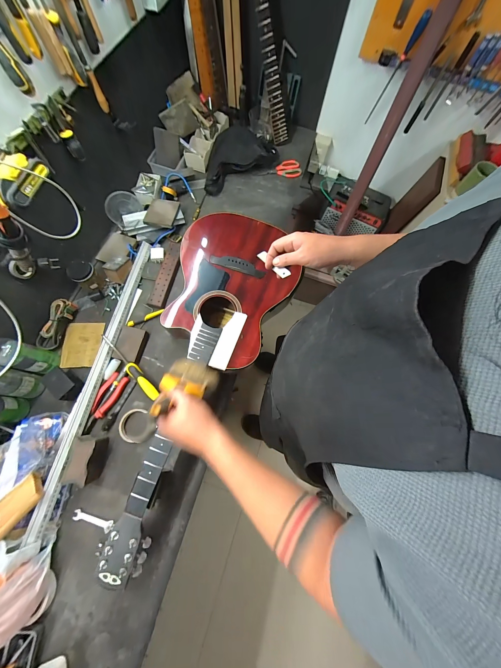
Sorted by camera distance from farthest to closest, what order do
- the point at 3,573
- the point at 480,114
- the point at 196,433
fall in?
1. the point at 480,114
2. the point at 3,573
3. the point at 196,433

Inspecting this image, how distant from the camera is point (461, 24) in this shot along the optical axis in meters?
0.655

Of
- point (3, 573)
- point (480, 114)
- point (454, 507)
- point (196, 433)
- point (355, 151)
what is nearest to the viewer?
point (454, 507)

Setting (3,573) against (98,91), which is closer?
(3,573)

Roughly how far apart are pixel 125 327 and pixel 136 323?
0.104 feet

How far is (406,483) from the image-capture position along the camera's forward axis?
0.532ft

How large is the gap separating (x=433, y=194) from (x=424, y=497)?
3.624 feet

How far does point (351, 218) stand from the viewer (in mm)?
1119

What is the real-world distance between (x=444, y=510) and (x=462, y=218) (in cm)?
24.7

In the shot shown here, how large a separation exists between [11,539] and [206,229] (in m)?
0.897

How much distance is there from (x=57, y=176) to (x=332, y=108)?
38.69 inches

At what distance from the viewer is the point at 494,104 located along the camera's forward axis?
2.534 feet

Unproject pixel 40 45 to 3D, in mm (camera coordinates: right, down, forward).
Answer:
(-440, -604, 495)

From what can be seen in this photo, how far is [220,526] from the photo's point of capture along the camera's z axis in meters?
1.254

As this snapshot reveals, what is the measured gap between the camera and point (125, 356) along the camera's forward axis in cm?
69.4

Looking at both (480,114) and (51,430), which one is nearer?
(51,430)

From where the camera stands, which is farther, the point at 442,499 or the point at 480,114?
the point at 480,114

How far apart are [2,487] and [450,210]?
993 millimetres

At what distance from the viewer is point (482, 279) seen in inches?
7.05

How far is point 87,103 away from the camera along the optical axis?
25.13 inches

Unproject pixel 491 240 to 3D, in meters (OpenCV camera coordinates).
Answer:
(0.193, -0.074, 0.189)

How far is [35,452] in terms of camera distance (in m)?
0.565

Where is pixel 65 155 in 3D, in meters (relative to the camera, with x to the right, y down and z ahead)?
(-0.482, -0.467, 0.617)
